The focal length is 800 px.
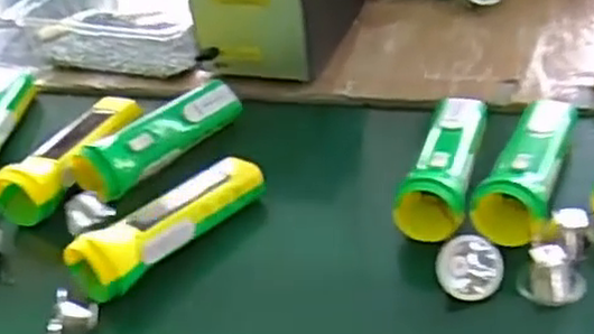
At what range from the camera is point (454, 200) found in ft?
1.914

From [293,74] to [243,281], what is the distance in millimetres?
234

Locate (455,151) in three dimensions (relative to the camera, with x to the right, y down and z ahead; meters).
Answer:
(0.131, -0.013, 0.651)

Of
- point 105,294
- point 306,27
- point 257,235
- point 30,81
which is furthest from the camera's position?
point 30,81

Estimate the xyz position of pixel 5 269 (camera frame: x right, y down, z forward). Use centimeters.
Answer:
(-24.4, 8.6, 67.5)

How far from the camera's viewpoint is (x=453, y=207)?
1.909ft

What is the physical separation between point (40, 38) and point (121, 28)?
92 millimetres

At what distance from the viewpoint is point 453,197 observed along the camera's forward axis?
584mm

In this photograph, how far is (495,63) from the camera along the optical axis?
792 millimetres

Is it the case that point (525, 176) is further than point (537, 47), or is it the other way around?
point (537, 47)

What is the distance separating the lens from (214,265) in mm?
668

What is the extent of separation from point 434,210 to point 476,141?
104 millimetres

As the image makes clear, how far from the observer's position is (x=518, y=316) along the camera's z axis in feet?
1.859

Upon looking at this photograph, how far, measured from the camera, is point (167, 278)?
2.118ft

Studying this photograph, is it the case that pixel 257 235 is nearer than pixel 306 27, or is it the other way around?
pixel 257 235

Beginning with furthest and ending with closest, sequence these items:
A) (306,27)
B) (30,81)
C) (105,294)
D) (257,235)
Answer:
(30,81), (306,27), (257,235), (105,294)

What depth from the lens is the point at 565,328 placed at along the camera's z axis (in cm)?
55.5

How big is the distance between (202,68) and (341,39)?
5.98 inches

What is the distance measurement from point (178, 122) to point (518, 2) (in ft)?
1.374

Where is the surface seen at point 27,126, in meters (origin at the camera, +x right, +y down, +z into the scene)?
(-0.288, -0.044, 0.869)

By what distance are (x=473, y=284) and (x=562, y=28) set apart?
1.292 ft

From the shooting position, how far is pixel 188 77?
0.852m

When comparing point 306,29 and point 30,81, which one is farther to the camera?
point 30,81
